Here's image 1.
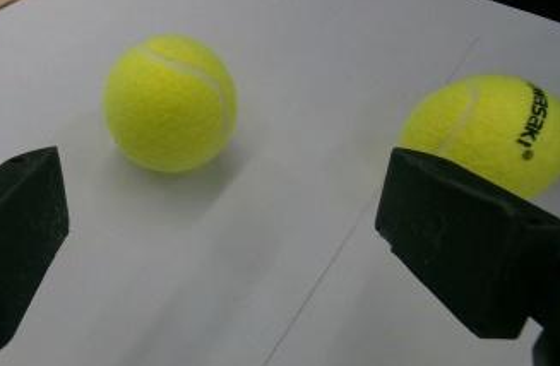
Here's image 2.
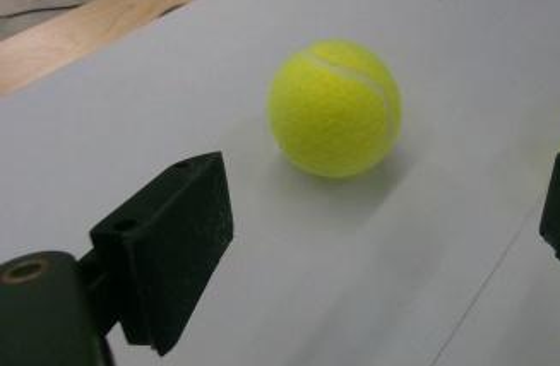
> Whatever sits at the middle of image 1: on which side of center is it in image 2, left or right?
right
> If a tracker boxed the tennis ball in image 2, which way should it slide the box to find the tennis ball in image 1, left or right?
left
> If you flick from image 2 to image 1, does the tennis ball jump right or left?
left
